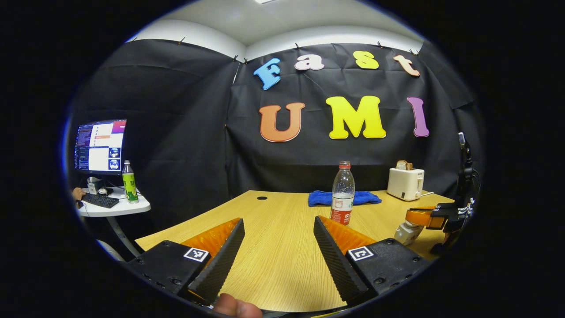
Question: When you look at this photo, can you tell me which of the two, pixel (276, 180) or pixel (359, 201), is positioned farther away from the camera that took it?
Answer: pixel (276, 180)

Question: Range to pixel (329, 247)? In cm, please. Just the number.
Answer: 8.7

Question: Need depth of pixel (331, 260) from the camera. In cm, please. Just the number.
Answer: 7.8

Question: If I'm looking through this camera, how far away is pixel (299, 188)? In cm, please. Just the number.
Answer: 78.5

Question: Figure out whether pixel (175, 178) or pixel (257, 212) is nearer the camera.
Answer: pixel (257, 212)

